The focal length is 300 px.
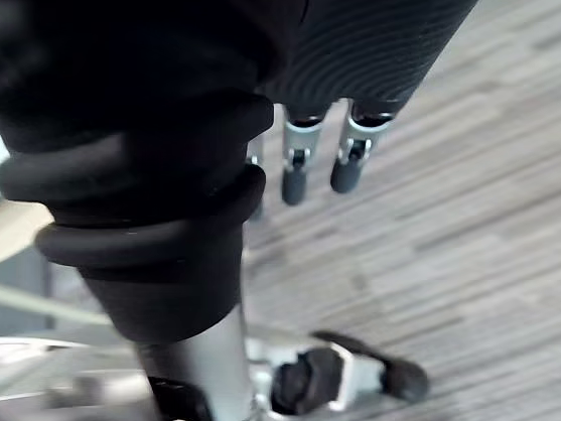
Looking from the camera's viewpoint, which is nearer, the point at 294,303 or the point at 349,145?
the point at 349,145

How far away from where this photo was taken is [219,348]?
0.371 feet

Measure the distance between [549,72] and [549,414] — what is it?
2.276 ft

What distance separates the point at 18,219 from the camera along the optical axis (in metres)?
0.30

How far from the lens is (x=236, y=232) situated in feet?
0.26

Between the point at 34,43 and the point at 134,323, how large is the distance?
0.07m

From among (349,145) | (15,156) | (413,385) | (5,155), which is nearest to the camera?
(15,156)

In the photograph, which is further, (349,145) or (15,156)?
(349,145)

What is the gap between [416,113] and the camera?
0.74m

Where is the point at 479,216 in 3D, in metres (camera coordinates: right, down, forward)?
(0.387, 0.011, 0.622)

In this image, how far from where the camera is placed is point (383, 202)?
0.67 meters

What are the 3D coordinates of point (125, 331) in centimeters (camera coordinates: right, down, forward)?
(-4.5, 3.5, 8.5)

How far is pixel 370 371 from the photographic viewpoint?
0.50 meters

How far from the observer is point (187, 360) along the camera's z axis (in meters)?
0.10

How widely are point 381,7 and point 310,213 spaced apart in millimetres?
627

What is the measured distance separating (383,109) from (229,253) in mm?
76

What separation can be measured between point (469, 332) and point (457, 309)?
40 millimetres

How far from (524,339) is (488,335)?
0.168 ft

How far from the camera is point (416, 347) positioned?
0.55 m

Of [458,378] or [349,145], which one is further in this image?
[458,378]

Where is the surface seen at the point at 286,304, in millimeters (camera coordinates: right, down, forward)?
(12, 192, 619)

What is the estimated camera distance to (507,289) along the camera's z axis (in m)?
0.56

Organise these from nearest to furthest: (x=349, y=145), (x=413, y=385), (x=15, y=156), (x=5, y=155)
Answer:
1. (x=15, y=156)
2. (x=349, y=145)
3. (x=5, y=155)
4. (x=413, y=385)
